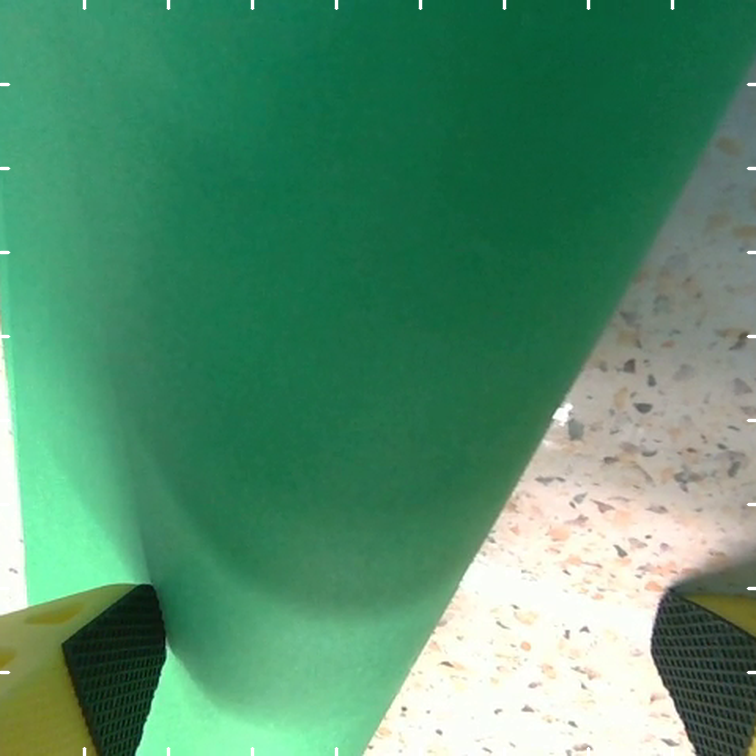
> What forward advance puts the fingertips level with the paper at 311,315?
5mm
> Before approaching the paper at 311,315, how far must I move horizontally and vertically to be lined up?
left 13mm, up 46mm
